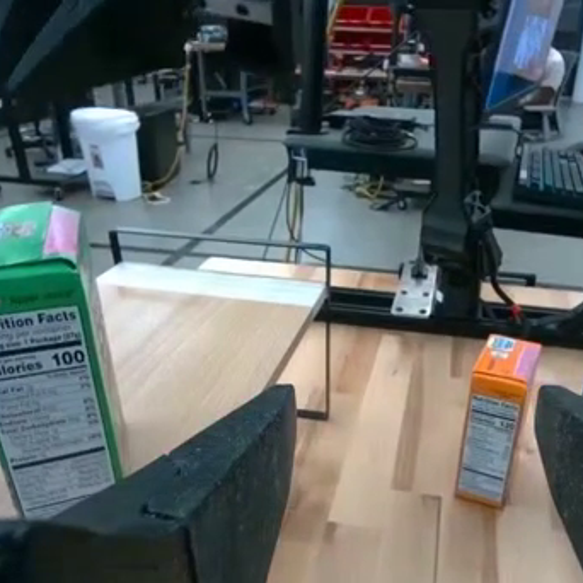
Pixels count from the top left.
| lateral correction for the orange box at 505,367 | right |
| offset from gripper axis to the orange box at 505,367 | right 9.2cm, down 12.6cm |
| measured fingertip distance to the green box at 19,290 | 15.3cm |
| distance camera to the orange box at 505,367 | 41.6cm |
